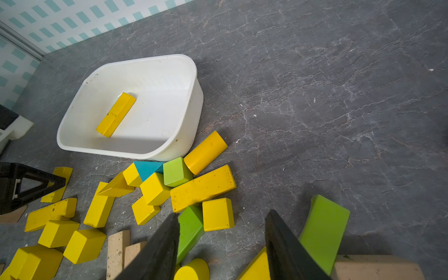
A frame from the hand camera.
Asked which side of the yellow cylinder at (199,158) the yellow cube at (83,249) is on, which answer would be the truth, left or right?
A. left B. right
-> A. left
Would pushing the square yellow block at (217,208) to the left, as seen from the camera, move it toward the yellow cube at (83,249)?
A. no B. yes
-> B. yes
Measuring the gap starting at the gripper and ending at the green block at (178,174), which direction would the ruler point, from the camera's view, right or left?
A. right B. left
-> B. left
